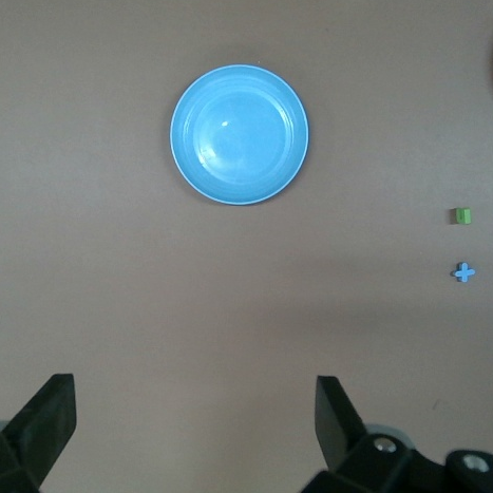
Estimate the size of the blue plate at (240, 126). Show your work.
Real size ≈ 19.9 cm
Edge pixels: (239, 64), (239, 204)
Size in the image = 204 − 64 = 140 px
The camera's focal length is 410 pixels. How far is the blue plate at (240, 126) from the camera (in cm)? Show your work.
Depth = focal length × real size ÷ size in the image = 410 × 19.9 ÷ 140 = 58.3 cm
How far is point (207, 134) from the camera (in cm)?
61.1
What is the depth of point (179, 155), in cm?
60.1
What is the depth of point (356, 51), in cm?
60.4
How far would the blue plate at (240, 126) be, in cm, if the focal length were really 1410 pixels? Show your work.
Depth = focal length × real size ÷ size in the image = 1410 × 19.9 ÷ 140 = 200.4 cm
